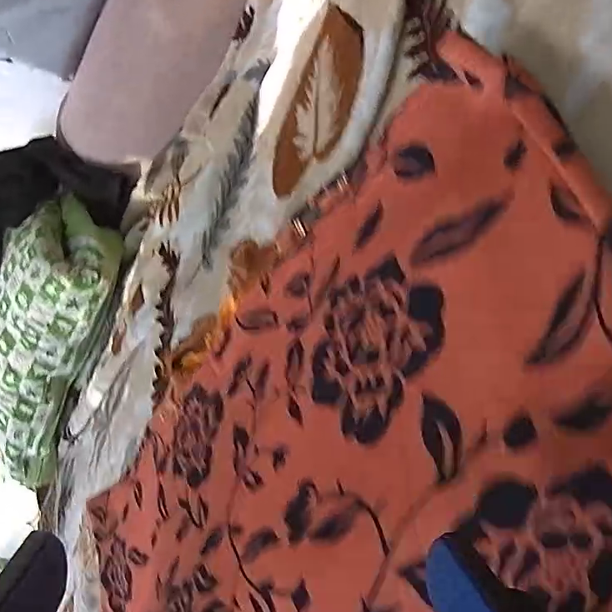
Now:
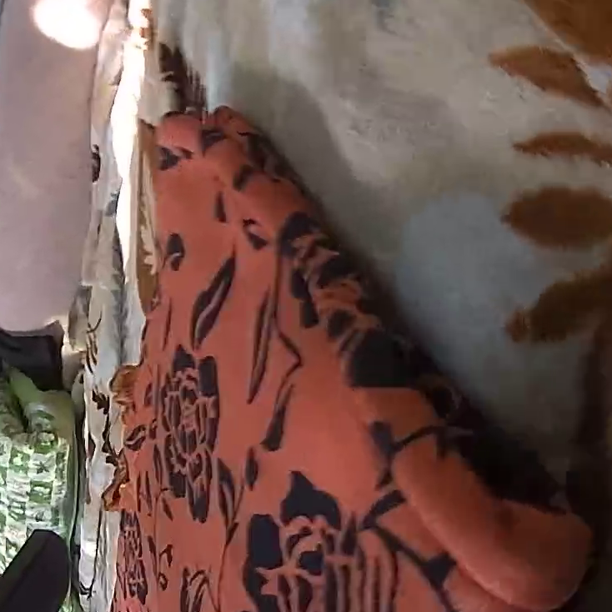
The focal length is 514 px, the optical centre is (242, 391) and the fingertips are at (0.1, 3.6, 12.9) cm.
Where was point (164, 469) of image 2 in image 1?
[306, 368]
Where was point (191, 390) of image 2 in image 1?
[389, 307]
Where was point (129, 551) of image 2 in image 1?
[190, 429]
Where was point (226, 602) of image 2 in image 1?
[408, 542]
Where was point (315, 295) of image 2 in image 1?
out of view
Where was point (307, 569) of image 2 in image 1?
[544, 542]
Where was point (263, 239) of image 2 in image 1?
[577, 217]
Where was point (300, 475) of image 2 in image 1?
[602, 467]
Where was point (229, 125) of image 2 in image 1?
[525, 80]
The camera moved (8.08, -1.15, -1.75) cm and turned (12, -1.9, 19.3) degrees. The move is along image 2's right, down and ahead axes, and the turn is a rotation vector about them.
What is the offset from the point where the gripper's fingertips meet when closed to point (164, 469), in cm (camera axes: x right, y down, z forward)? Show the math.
Same point in image 1: (306, 368)
Lens distortion: small
Corrected for the turn = (306, 368) rotated by (-12, 1.9, -19.3) degrees = (331, 451)
Shift in x = 331 − 164 = 167 px
Pixels from centre = 331 − 242 = 89 px
Depth = (focal length × move right − pixels from centre × move ahead) / shift = (514 × 8.08 − 89 × (-1.75)) / 167 = (4153.12 − (-155.75)) / 167 = 4308.87 / 167 = 25.8 cm
Right of the camera = (x − centre x) × depth / focal length = (164 − 242) × 25.8 / 514 = -3.9 cm
Down from the camera = (y − centre y) × depth / focal length = (469 − 391) × 25.8 / 514 = 3.9 cm
Offset = (right, down, depth) − fingertips = (-3.9, 3.9, 25.8) − (0.1, 3.6, 12.9) = (-4.0, 0.3, 12.9) cm
Between the fingers? no
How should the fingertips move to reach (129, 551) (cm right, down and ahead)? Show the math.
Same point in image 1: (190, 429)
Lens distortion: small
Corrected for the turn = (190, 429) rotated by (-12, 1.9, -19.3) degrees = (240, 551)
Shift in x = 240 − 129 = 111 px
Pixels from centre = 240 − 242 = -2 px
Depth = (focal length × move right − pixels from centre × move ahead) / shift = (514 × 8.08 − (-2) × (-1.75)) / 111 = (4153.12 − 3.5) / 111 = 4149.62 / 111 = 37.4 cm
Right of the camera ≈ -8.6 cm
Down from the camera ≈ 12.2 cm
Offset = (right, down, depth) − fingertips = (-8.6, 12.2, 37.4) − (0.1, 3.6, 12.9) = (-8.7, 8.6, 24.5) cm
Between the fingers? no
